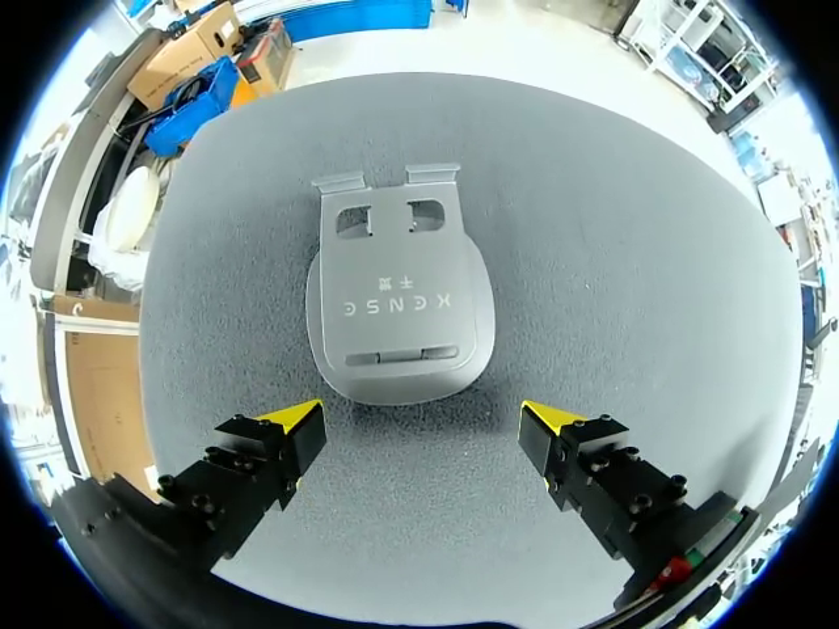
Tell me how wide the metal phone stand at (393, 308) is. A rough figure will do.
0.08 metres

